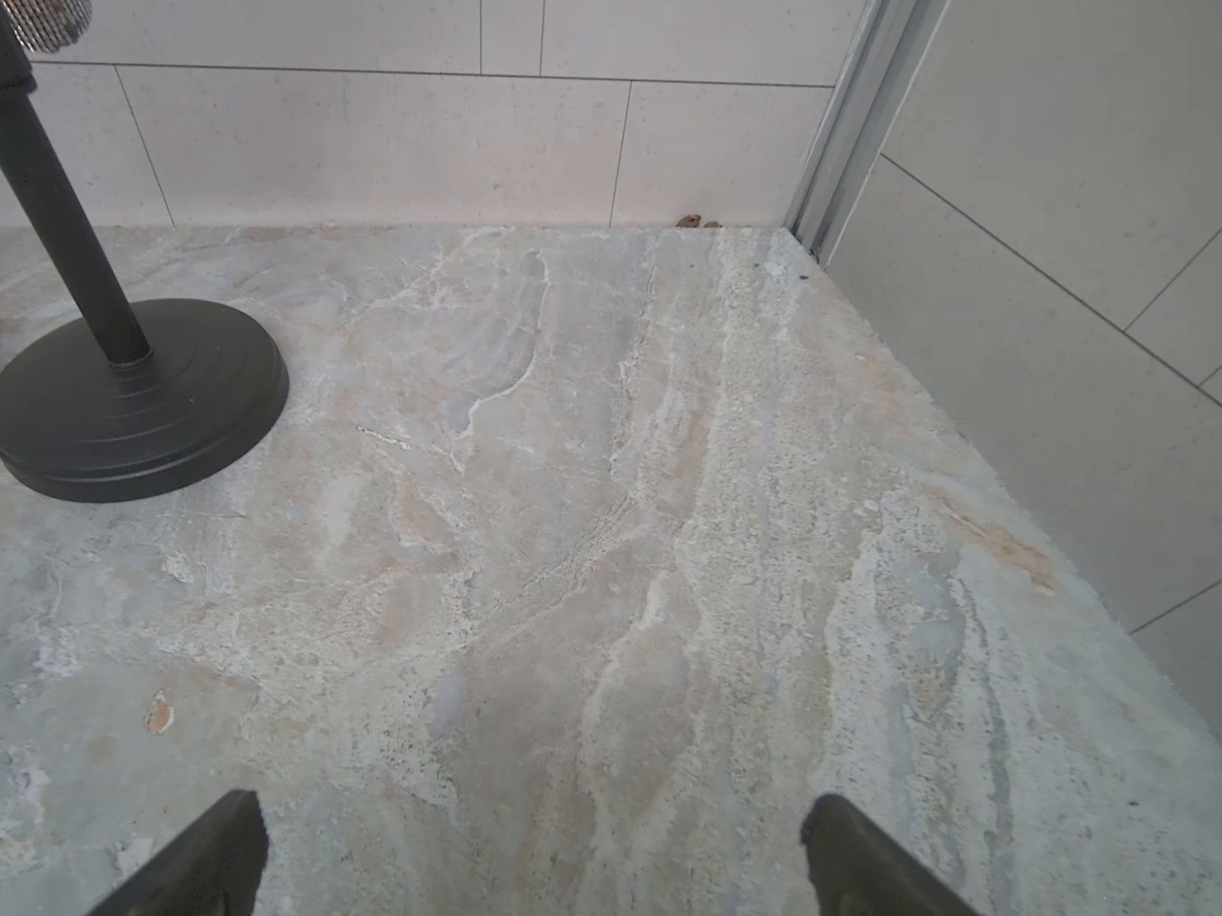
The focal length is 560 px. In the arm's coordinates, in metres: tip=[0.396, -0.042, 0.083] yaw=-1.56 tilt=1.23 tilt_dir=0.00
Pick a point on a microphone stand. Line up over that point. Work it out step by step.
Microphone stand: pixel (139, 405)
Spot straight below the gripper: (519, 910)
Gap right in the picture ≈ -0.168 m
Gap up in the picture ≈ 0.162 m
Picture right, in the arm's axes = (cos(yaw), sin(yaw)) = (cos(-1.56), sin(-1.56)) = (0.011, -1.000)
Picture up, in the arm's axes = (-sin(yaw), cos(yaw)) = (1.000, 0.011)
Move = gap right × picture right + gap up × picture up = -0.168 × (0.011, -1.000) + 0.162 × (1.000, 0.011) = (0.160, 0.170) m
Goal = tip + move = (0.396, -0.042) + (0.160, 0.170) = (0.556, 0.128) m
Distance to move = √(0.160² + 0.170²) = 0.233 m
Already lined up (within 0.02 m)? 0.233 ≥ 0.02, so no
